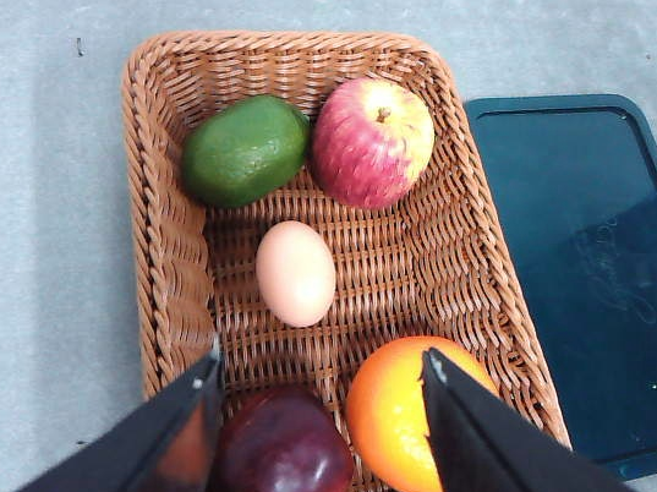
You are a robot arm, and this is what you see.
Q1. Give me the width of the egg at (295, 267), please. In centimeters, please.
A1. The egg at (295, 267): about 4.3 centimeters.

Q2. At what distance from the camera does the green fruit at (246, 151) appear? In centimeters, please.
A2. I'd estimate 30.1 centimeters.

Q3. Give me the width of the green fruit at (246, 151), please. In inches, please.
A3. 2.0 inches

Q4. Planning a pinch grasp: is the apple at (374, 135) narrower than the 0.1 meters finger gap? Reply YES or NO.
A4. YES.

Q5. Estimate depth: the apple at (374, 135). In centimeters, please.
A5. Maybe 30.2 centimeters.

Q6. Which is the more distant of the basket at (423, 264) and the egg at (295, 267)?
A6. The basket is more distant.

